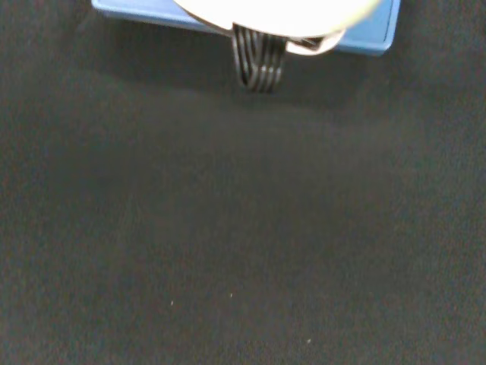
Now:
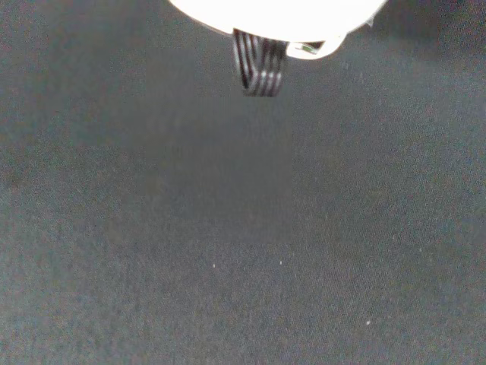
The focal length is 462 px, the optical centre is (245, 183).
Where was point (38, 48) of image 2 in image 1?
[4, 117]
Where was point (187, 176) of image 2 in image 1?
[143, 222]
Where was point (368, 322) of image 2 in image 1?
[307, 339]
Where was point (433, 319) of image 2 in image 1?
[360, 331]
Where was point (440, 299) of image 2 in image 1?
[365, 313]
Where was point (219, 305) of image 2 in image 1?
[176, 335]
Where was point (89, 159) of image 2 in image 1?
[52, 212]
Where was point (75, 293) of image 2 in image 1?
[42, 336]
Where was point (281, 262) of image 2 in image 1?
[229, 292]
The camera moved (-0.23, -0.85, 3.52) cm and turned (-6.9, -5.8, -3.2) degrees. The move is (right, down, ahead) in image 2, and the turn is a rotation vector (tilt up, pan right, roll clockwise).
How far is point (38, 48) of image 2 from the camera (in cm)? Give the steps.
Same point in image 1: (4, 117)
Lens distortion: small
Without the rotation = (4, 117) rotated by (6.9, 5.8, 3.2) degrees = (61, 51)
Parallax in x = 61 − 38 = 23 px
Pixels from centre = 61 − 245 = -184 px
Depth = (focal length × move right − pixels from centre × move ahead) / parallax = (462 × (-0.23) − (-184) × 3.52) / 23 = (-106.26 − (-647.68)) / 23 = 541.42 / 23 = 23.5 cm
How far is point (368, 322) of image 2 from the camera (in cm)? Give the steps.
Same point in image 1: (307, 339)
Lens distortion: small
Without the rotation = (307, 339) rotated by (6.9, 5.8, 3.2) degrees = (345, 286)
Parallax in y = 286 − 322 = -36 px
Pixels from centre = 286 − 183 = 103 px
Depth = (focal length × move down − pixels from centre × move ahead) / parallax = (462 × (-0.85) − 103 × 3.52) / (-36) = (-392.7 − 362.56) / (-36) = -755.26 / (-36) = 21.0 cm
